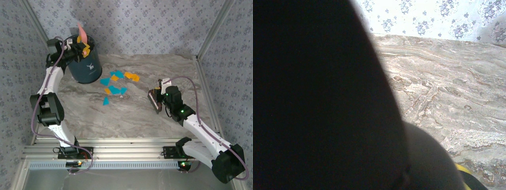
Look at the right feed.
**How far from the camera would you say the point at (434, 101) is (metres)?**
0.35 m

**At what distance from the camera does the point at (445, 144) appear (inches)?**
11 in

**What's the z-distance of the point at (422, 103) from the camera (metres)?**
0.35 m

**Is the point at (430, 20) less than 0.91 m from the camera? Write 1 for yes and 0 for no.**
1

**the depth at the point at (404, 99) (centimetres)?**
36 cm

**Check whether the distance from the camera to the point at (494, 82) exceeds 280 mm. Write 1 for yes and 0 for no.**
1

